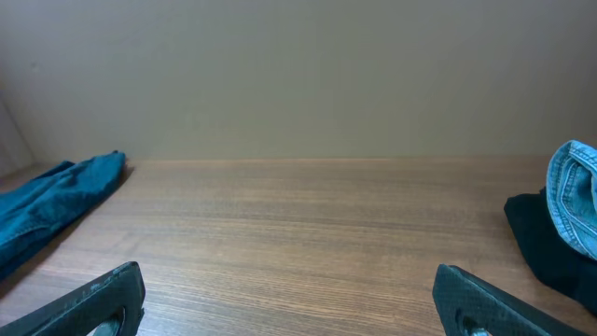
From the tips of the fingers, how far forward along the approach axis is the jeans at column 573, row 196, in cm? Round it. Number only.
18
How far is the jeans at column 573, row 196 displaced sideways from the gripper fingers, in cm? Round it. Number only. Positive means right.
+27
